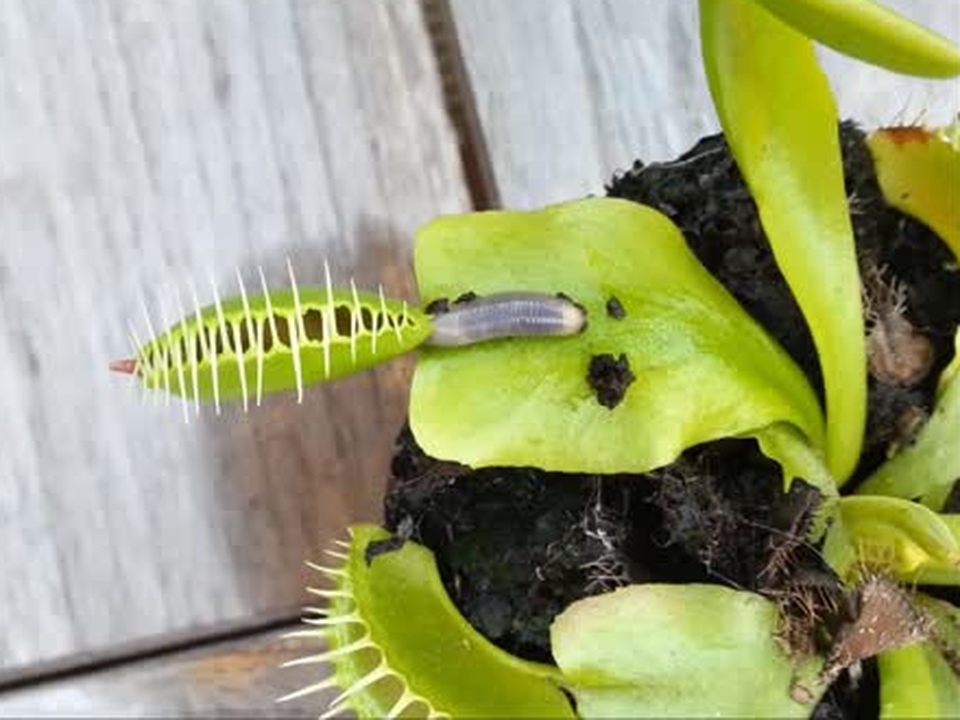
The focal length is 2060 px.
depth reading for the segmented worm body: 19 centimeters
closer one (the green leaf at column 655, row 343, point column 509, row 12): the green leaf at column 655, row 343
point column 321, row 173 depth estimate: 26 centimeters
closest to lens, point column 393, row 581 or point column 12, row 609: point column 393, row 581
